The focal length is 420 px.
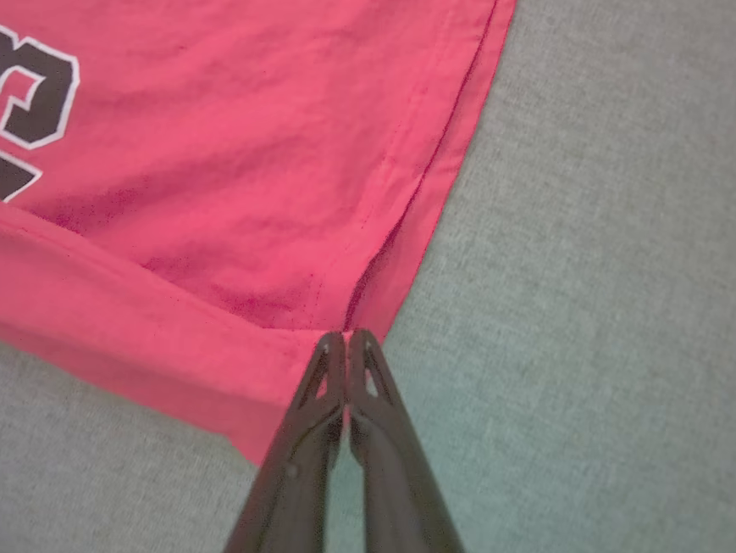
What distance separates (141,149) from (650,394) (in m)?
0.21

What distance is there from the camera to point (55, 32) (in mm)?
170

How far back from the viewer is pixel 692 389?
154mm

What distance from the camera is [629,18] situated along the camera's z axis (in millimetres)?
183

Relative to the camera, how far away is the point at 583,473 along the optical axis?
0.15 meters

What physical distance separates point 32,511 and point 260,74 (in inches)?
7.82

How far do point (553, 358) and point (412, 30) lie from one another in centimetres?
13.7

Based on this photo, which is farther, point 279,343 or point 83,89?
point 83,89

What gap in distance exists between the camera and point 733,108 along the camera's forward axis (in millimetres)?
177

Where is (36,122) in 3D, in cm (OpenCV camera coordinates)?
(-13.4, -6.3, 16.2)

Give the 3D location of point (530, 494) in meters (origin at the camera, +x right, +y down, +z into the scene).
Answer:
(0.059, 0.079, 0.147)

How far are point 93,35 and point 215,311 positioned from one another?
0.428 feet

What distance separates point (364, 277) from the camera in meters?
0.15

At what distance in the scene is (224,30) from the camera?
0.17 meters

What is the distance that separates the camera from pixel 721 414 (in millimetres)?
153

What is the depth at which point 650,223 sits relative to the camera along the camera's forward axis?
0.539ft

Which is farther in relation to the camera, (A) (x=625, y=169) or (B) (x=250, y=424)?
(A) (x=625, y=169)

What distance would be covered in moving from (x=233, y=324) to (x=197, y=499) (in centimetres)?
7.2

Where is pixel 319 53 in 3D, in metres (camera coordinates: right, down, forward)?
(-0.019, -0.085, 0.165)

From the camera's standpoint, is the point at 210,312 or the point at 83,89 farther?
the point at 83,89

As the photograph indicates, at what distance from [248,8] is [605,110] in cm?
14.6
